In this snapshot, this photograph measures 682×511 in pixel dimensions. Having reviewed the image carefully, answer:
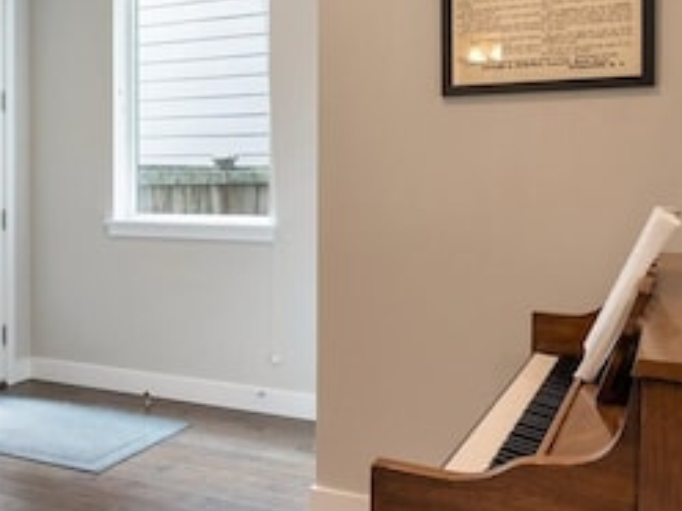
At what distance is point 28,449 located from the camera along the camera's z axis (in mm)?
3490

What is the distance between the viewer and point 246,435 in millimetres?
3887

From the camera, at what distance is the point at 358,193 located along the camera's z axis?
282 centimetres

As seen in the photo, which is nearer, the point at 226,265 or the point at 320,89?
the point at 320,89

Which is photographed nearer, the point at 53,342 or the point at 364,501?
the point at 364,501

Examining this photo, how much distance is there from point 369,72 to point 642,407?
190 centimetres

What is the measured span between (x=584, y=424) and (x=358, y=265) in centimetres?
144

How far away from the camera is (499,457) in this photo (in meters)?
1.57

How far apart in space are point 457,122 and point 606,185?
45 centimetres

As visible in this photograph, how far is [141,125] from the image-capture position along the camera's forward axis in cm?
447

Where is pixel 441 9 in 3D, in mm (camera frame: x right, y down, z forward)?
(296, -765, 2664)

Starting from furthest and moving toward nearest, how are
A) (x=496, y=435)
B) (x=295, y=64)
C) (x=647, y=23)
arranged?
(x=295, y=64) > (x=647, y=23) > (x=496, y=435)

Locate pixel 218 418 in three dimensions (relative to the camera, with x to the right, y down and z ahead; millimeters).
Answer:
(-607, 780, 4124)

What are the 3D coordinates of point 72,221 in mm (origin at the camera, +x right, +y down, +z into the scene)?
(-1505, -190, 4567)

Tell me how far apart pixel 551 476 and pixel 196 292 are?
3389 millimetres

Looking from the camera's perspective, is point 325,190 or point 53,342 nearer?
point 325,190

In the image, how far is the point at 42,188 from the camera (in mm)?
4615

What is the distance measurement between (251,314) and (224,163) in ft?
2.56

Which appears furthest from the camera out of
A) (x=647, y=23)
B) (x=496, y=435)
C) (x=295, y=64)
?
(x=295, y=64)

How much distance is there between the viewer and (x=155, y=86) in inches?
173

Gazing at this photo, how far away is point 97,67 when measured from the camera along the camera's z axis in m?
4.41

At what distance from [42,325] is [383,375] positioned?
2595mm

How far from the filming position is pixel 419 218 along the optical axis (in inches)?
109
